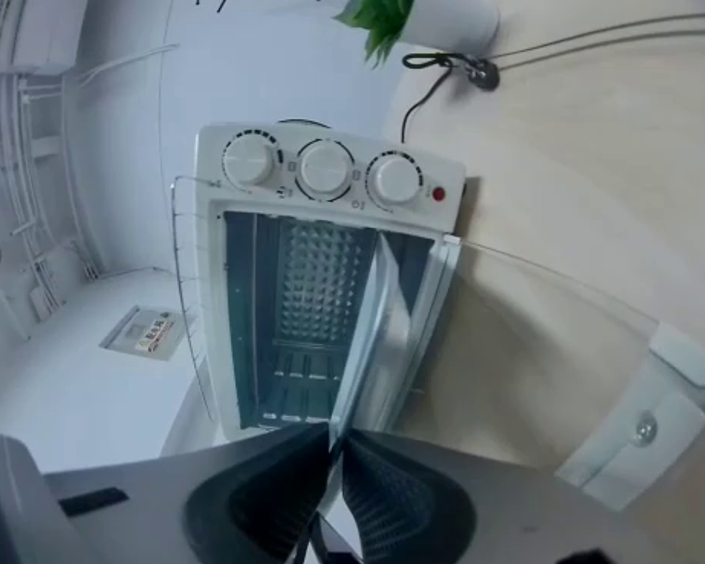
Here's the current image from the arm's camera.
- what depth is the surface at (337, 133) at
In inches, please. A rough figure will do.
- 7 in.
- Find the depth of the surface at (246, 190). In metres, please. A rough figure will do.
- 0.19 m.
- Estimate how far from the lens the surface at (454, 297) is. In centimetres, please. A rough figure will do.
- 24 cm.
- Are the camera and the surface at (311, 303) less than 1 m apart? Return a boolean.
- True
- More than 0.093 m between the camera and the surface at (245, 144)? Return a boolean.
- True
